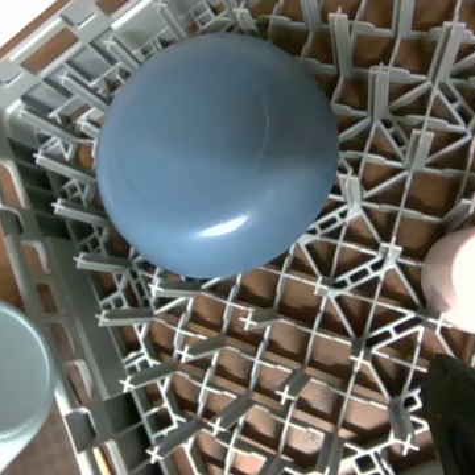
Q1. teleop here, will the blue plate seen at 217,152 fit between the pads at 0.13 m open?
A1. No.

Q2. i need the depth for the blue plate seen at 217,152
Measure in meters. Leave out the unit.
A2. 0.299

